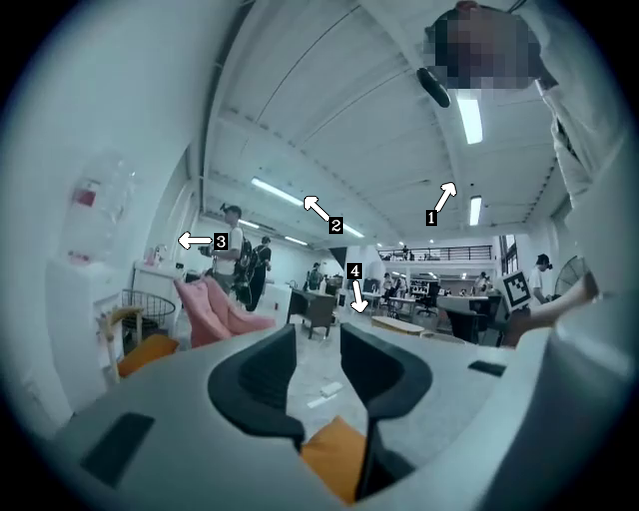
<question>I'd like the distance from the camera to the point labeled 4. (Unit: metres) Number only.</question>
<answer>5.09</answer>
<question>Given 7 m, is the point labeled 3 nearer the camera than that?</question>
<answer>yep</answer>
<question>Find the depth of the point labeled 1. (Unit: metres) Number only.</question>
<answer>2.07</answer>
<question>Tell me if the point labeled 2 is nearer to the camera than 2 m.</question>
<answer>nope</answer>
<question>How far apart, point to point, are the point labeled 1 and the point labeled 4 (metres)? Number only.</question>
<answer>4.54</answer>
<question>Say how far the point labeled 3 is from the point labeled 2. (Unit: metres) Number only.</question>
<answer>3.46</answer>
